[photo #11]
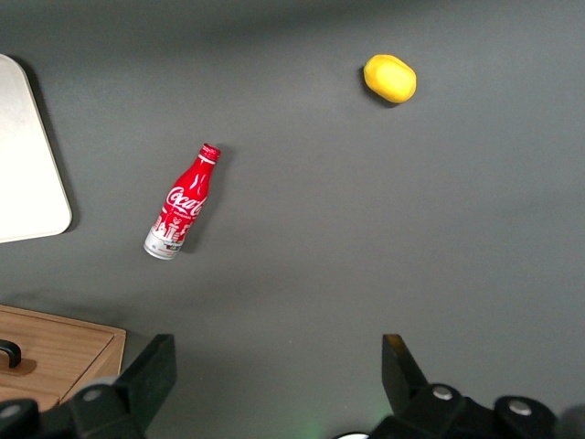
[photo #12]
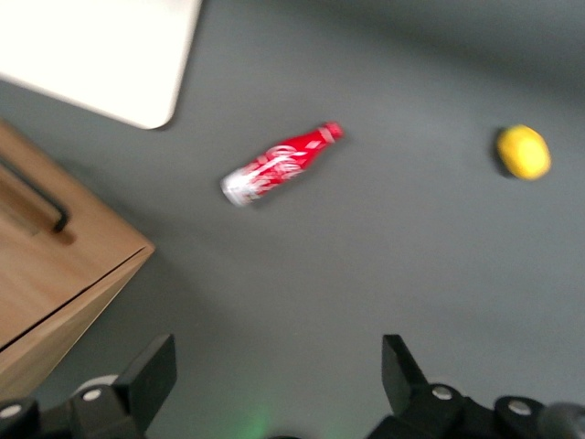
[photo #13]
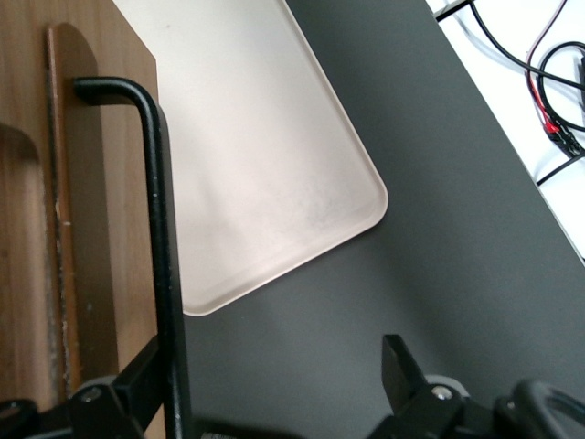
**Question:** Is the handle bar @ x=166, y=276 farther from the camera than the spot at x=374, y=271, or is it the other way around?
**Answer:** the spot at x=374, y=271

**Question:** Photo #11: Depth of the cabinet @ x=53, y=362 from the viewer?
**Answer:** 20.1 inches

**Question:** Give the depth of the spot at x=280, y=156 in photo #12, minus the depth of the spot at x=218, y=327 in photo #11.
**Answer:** -4.2 inches

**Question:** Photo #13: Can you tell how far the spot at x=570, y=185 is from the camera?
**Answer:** 16.4 inches

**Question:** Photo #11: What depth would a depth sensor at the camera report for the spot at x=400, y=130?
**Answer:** 21.8 inches

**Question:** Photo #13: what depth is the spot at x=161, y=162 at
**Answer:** 5.3 inches

